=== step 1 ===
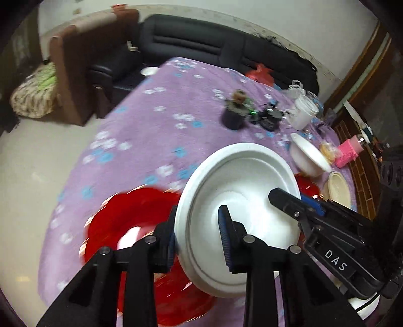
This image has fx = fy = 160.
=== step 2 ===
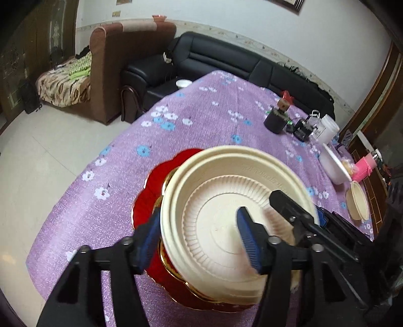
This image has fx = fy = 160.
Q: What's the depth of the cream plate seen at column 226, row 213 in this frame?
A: About 5.7 inches from the camera.
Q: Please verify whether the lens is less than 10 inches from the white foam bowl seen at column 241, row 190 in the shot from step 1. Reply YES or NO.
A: YES.
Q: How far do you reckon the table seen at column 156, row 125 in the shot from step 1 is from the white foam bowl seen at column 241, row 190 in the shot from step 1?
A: I'd say 9.4 inches.
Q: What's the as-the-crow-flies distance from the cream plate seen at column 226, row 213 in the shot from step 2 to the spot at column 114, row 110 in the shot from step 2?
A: My estimate is 56.1 inches.
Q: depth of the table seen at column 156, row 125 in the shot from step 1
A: 12.3 inches, roughly.
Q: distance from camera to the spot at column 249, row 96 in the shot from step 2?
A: I'd estimate 19.2 inches.
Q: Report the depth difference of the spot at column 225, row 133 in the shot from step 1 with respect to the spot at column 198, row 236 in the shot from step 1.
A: 9.2 inches farther.
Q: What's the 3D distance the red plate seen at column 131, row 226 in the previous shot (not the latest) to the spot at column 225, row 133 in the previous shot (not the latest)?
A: About 11.0 inches, straight-line.
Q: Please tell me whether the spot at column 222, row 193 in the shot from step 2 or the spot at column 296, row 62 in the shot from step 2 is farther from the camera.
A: It would be the spot at column 296, row 62 in the shot from step 2.
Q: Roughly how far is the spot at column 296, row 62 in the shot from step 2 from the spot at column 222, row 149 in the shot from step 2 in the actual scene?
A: About 68.0 inches apart.
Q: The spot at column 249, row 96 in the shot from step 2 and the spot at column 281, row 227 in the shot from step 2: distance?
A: They're about 18.9 inches apart.
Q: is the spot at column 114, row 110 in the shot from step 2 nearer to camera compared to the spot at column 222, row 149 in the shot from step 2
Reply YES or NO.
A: NO.
